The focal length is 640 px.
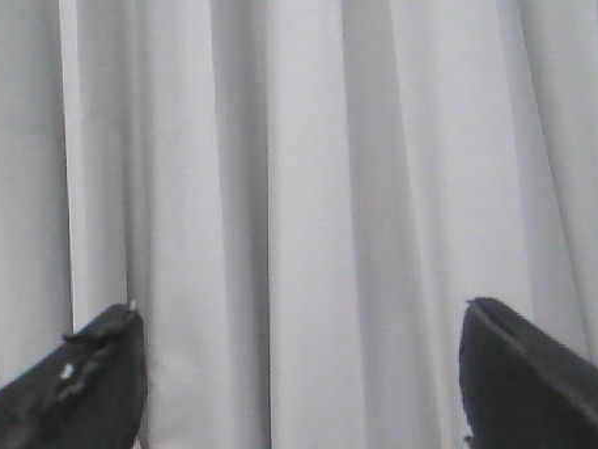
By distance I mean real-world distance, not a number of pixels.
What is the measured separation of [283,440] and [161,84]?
1.137ft

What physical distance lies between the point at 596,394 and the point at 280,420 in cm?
53.7

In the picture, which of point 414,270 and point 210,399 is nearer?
point 210,399

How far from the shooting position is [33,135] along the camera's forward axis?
58.5 cm

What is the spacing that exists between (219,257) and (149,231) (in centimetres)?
8.0

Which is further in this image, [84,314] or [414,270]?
[414,270]

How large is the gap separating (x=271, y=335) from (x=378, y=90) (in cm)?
26.5

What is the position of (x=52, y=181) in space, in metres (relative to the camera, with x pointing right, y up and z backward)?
(-0.223, 0.039, -0.587)

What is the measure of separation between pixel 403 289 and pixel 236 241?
176 mm

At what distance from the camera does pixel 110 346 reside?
9.5 centimetres

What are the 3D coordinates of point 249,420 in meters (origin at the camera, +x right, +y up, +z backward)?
(-0.045, -0.175, -0.589)

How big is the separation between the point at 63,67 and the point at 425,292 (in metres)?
0.40

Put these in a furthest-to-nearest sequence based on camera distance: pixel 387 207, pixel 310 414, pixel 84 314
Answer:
1. pixel 387 207
2. pixel 310 414
3. pixel 84 314

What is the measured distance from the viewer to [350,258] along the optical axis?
59.0cm

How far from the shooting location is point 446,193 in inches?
25.10

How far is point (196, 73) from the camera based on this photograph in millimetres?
595

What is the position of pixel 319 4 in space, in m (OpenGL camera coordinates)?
(0.020, 0.208, -0.602)

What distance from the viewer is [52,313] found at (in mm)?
573

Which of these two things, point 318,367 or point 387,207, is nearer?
point 318,367

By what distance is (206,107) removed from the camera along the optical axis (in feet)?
1.94

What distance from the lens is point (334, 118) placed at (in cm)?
59.7

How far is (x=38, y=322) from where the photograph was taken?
0.57 meters

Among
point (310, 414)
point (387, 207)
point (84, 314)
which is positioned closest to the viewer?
point (84, 314)
